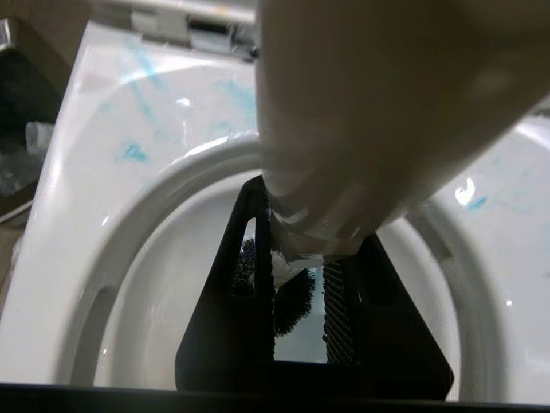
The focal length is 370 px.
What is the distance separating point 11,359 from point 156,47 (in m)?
0.23

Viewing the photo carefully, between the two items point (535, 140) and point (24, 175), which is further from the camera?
point (24, 175)

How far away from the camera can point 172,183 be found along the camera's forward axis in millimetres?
259

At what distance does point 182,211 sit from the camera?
296 millimetres

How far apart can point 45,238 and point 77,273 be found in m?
0.03

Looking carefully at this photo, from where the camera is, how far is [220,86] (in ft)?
0.87

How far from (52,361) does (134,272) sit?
0.286 ft

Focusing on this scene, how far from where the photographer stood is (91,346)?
10.46 inches

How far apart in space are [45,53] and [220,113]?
31.0 centimetres

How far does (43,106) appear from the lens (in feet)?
1.65

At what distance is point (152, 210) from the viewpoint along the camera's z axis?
26.6cm

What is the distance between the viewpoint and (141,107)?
0.850 ft

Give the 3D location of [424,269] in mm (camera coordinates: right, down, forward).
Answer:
(124, 52, 314)

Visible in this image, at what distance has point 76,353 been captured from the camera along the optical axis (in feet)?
0.81

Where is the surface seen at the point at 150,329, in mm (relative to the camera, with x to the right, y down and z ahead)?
(-109, 107, 318)

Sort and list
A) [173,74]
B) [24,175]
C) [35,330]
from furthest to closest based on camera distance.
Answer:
[24,175] > [173,74] > [35,330]

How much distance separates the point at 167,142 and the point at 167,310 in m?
0.16

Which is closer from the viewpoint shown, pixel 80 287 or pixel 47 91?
pixel 80 287

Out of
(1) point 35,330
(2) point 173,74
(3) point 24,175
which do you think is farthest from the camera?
(3) point 24,175

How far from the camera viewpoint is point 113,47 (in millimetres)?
269

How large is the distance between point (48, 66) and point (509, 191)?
18.96 inches

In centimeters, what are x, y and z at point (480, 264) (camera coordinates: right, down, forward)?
(13.7, 3.9, 25.1)

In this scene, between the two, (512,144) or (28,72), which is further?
(28,72)
